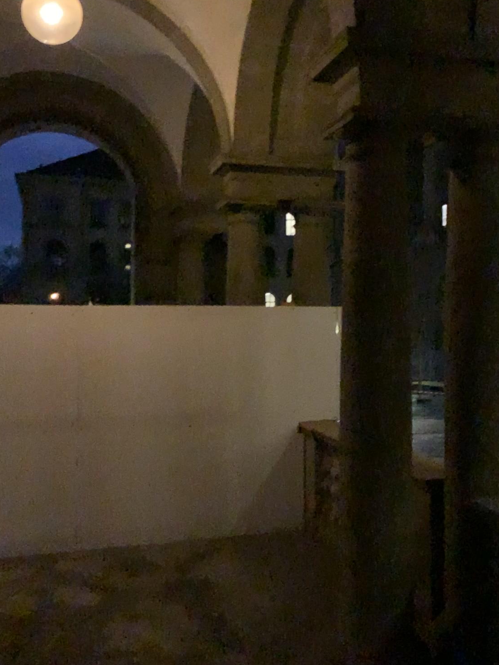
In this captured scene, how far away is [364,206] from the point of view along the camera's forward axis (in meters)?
3.98

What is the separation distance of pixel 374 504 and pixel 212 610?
1.59m

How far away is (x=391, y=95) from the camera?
12.9 feet

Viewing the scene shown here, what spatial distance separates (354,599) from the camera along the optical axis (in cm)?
402

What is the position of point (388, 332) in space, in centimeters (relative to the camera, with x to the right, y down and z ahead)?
(76, 0, 394)

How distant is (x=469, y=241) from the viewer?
4.17 meters

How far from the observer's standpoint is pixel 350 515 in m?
4.03

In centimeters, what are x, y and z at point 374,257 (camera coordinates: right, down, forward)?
(69, -41, 396)

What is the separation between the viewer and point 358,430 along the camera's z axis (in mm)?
3985

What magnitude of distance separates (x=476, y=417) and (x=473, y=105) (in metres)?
1.78

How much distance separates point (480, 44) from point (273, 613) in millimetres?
3761

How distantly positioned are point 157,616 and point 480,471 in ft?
7.49

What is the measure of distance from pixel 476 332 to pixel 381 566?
4.63 feet

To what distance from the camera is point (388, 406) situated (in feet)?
13.0

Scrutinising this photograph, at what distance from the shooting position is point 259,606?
4923mm

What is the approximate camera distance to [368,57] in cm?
389

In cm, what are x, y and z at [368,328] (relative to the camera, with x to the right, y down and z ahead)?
(65, -2, 397)
